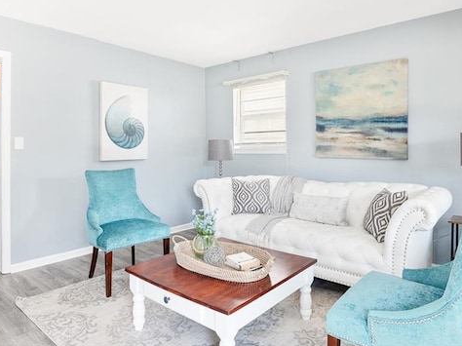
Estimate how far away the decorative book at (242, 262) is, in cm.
205.3
